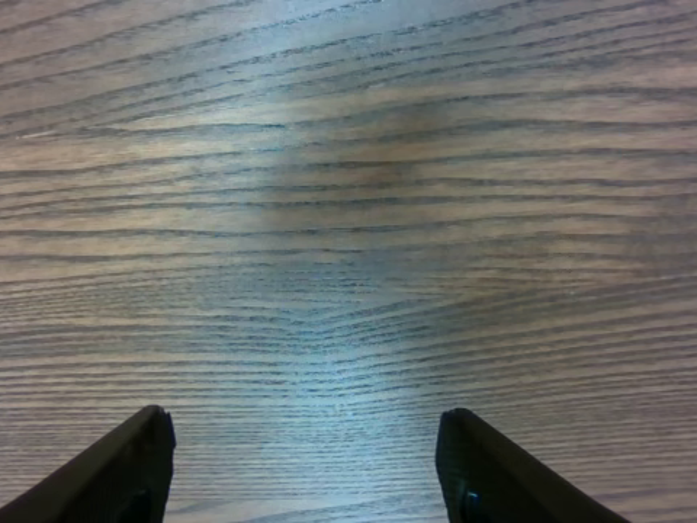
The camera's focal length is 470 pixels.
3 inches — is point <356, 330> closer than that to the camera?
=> Nope.
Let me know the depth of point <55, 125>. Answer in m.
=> It's 0.149 meters away.
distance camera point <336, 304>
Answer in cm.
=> Maybe 17.1 centimeters.
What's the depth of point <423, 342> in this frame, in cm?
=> Around 17.6 centimeters.
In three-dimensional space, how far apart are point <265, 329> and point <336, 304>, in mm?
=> Roughly 29 millimeters.
